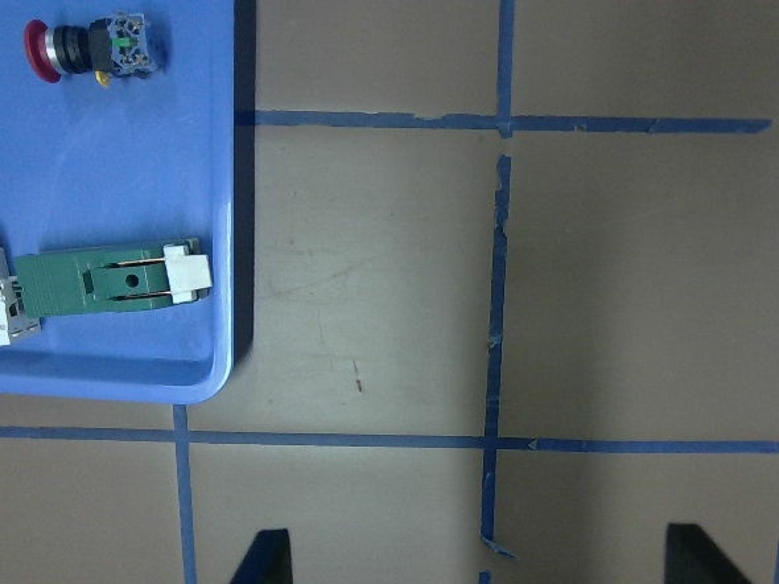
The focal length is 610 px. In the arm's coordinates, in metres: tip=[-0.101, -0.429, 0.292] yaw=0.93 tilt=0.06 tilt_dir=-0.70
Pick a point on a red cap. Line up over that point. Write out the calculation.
Red cap: at (33, 36)
Where the gripper would land: (446, 328)
Gap right in the picture ≈ -0.258 m
Gap up in the picture ≈ 0.200 m
Picture right, in the arm's axes = (cos(yaw), sin(yaw)) = (cos(0.93), sin(0.93)) = (0.598, 0.802)
Picture up, in the arm's axes = (-sin(yaw), cos(yaw)) = (-0.802, 0.598)
Move = gap right × picture right + gap up × picture up = -0.258 × (0.598, 0.802) + 0.200 × (-0.802, 0.598) = (-0.315, -0.087) m
Target = tip + move = (-0.101, -0.429) + (-0.315, -0.087) = (-0.416, -0.516) m
Distance to move = √((-0.315)² + (-0.087)²) = 0.327 m
Lined up already (within 0.02 m)? 0.327 ≥ 0.02, so no
